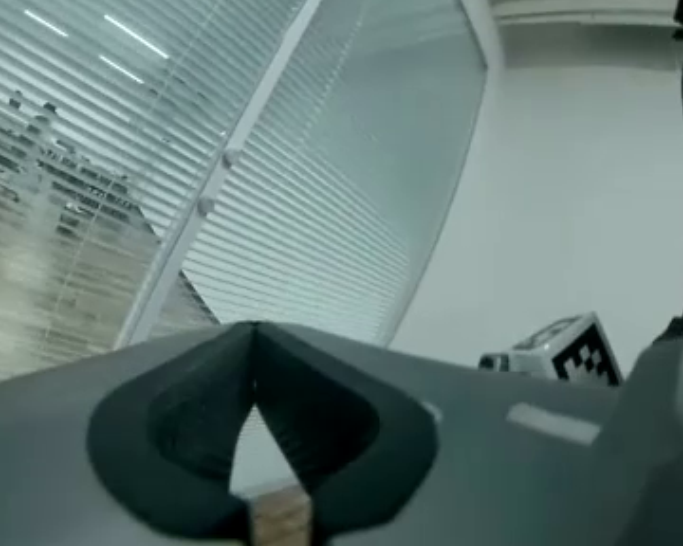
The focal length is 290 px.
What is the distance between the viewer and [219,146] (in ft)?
1.386

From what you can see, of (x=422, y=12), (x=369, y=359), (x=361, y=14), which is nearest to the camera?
(x=369, y=359)

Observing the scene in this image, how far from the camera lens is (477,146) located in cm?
126.6

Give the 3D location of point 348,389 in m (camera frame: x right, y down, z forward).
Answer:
(0.002, 0.030, 0.076)

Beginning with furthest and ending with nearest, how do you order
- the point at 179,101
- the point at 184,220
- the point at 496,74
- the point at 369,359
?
the point at 496,74 → the point at 184,220 → the point at 179,101 → the point at 369,359

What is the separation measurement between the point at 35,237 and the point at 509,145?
1704 mm

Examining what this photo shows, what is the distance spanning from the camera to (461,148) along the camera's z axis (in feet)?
3.816

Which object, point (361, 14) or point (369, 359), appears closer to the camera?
point (369, 359)

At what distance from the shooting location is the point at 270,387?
107mm

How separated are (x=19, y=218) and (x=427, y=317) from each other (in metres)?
1.281

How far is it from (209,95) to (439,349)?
3.826ft

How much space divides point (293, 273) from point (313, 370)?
0.650 metres

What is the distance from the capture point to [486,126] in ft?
4.280

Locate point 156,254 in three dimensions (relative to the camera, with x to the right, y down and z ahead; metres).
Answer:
(-0.307, -0.016, 0.421)

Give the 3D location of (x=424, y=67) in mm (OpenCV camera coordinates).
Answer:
(318, -655, 814)

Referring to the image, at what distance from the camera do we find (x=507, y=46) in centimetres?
132.2

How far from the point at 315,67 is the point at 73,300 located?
676 millimetres

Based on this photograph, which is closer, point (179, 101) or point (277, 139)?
point (179, 101)

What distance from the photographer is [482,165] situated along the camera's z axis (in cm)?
129.8

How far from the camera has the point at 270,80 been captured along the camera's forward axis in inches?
17.20

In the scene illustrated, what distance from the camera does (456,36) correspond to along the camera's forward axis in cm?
91.2

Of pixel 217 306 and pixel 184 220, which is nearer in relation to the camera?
pixel 184 220

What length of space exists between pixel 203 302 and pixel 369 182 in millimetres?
542
